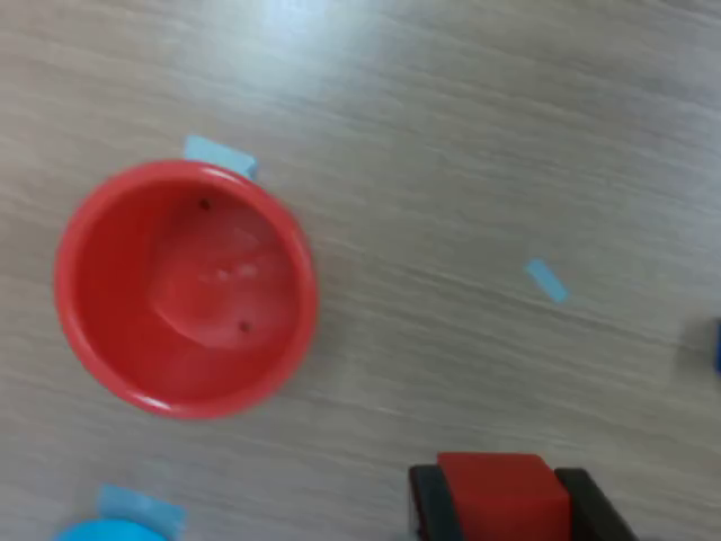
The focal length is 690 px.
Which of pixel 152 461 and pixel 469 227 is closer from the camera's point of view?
pixel 469 227

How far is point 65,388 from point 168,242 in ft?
0.300

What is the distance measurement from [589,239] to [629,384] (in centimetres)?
7.3

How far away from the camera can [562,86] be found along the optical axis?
12.08 inches

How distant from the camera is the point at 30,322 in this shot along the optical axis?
33.2 cm

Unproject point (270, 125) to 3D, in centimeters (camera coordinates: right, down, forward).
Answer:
(-4.0, -6.7, 31.3)

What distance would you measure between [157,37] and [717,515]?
34.7 centimetres

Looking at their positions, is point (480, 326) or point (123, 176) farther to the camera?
point (480, 326)

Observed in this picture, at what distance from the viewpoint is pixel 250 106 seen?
31.2cm

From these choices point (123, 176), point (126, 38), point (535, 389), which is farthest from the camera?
point (535, 389)

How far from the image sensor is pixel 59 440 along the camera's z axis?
0.342m

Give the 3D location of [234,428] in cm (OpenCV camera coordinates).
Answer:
(-6.1, 7.7, 33.8)

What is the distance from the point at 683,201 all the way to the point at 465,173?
99 mm

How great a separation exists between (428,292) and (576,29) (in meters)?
0.132

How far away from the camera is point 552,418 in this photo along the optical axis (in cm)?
33.3

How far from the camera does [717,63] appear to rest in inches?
11.96

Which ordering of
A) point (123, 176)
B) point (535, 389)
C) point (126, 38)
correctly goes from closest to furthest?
1. point (123, 176)
2. point (126, 38)
3. point (535, 389)

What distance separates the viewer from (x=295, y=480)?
34.2cm

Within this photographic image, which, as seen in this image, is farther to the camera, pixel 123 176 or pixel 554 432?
pixel 554 432

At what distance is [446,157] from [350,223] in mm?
53

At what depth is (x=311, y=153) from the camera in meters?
0.315

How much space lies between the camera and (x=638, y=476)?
1.104 feet

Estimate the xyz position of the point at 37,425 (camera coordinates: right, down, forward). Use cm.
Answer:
(-15.8, 7.5, 34.1)
